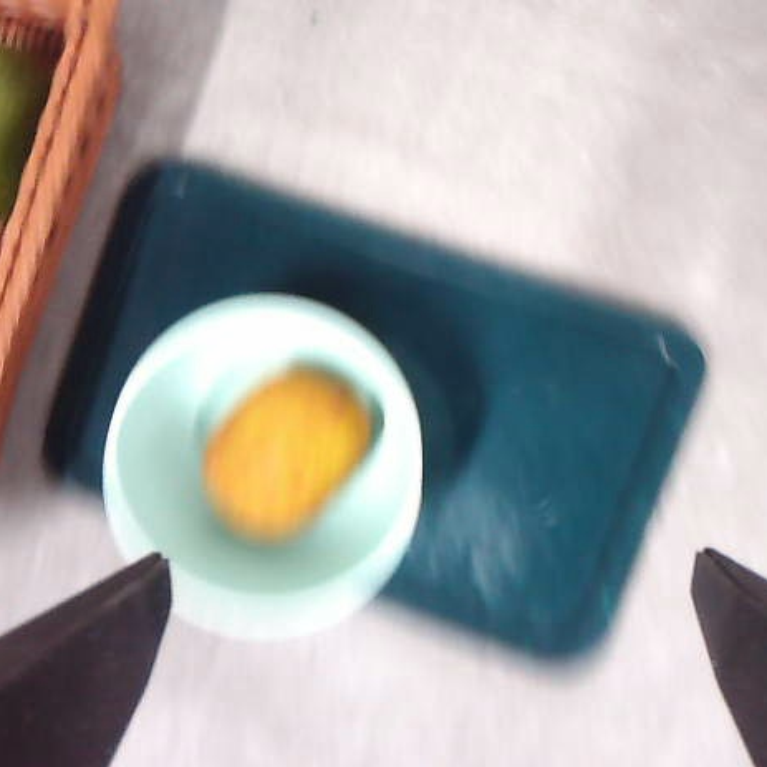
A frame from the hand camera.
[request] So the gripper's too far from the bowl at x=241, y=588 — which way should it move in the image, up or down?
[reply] down
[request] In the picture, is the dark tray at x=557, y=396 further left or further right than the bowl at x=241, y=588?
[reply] right
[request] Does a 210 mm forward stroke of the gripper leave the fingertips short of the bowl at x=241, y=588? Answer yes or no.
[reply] no
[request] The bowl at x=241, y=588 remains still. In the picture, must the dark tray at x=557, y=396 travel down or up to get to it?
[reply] down
